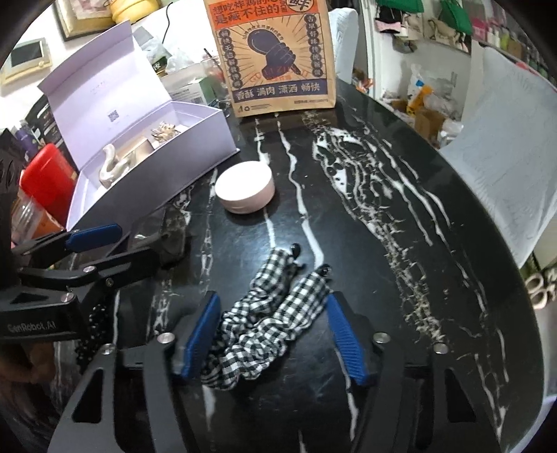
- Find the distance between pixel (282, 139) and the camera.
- Approximately 236 millimeters
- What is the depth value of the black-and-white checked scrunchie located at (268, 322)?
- Approximately 114 millimeters
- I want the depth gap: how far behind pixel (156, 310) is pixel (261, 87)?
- Approximately 105 millimeters
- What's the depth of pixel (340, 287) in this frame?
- Approximately 129 millimeters
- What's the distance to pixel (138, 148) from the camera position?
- Approximately 259 millimeters
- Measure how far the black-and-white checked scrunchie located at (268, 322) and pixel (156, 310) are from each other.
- Approximately 96 millimeters
